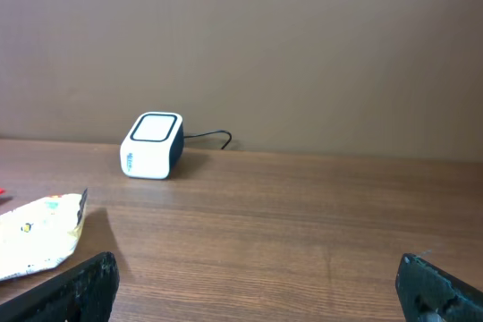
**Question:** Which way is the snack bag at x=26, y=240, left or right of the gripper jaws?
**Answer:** Left!

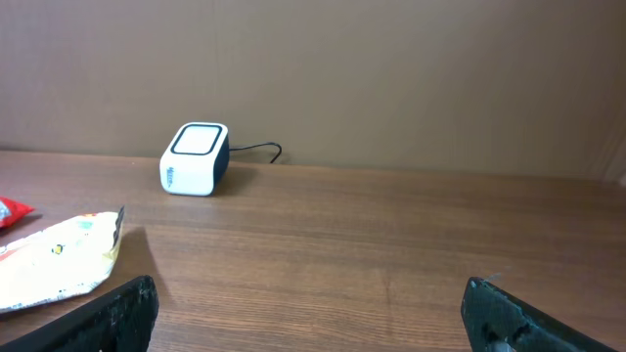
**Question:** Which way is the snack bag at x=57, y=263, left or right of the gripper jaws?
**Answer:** Left!

